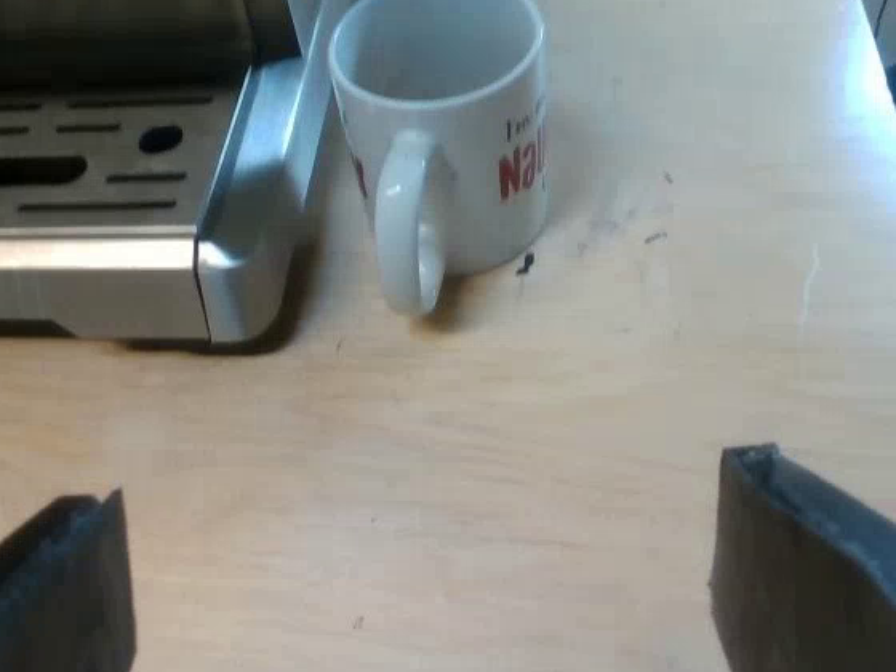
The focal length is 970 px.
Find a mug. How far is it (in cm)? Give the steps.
Location: (472, 208)
Opposite edges: (354, 162), (547, 114)
Apparent size = √((547 − 354)² + (162 − 114)²) = 199 px
Real size ≈ 7.7 cm
Distance from the camera = focal length × real size / apparent size = 970 × 7.7 / 199 = 37.5 cm
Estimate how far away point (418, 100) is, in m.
0.422
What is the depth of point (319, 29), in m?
0.458
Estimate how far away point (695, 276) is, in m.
0.402
